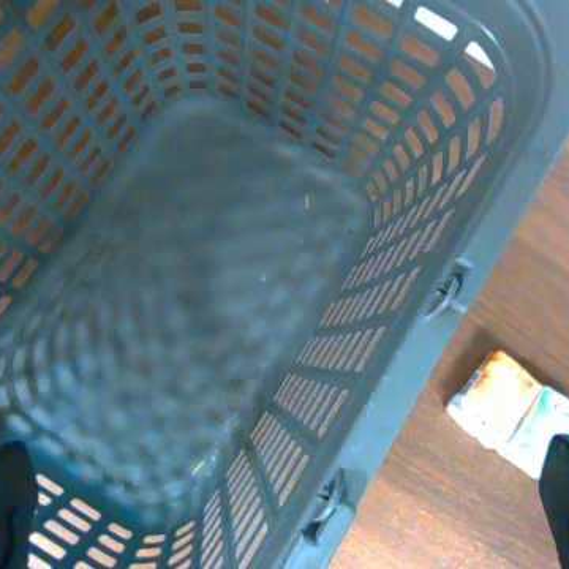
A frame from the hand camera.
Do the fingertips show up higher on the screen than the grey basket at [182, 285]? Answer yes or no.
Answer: No
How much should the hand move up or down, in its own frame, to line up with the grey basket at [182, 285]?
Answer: 13.4 cm down
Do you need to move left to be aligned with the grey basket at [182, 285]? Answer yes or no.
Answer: Yes
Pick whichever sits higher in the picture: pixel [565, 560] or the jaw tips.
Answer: The jaw tips
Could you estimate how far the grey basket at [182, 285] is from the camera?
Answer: About 47.0 cm
